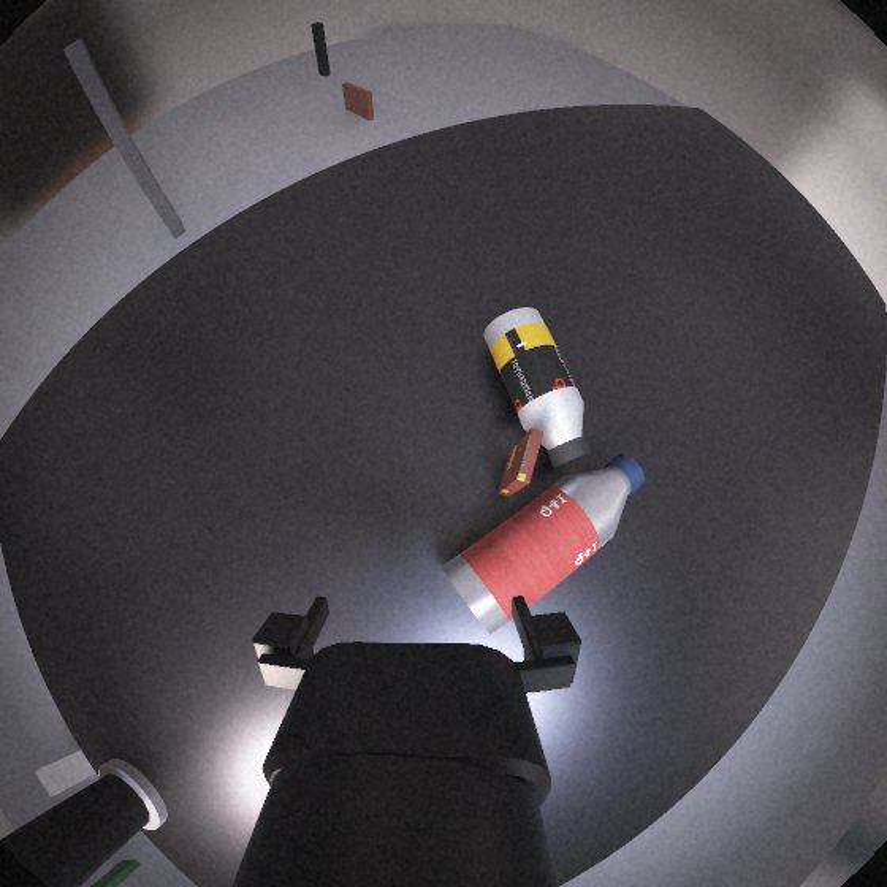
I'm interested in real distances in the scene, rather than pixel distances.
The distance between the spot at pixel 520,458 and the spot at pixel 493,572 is 7cm.
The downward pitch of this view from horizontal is 74°.
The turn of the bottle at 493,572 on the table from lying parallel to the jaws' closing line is 33°.
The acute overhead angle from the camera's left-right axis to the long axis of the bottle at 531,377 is 71°.
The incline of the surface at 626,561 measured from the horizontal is 0°.
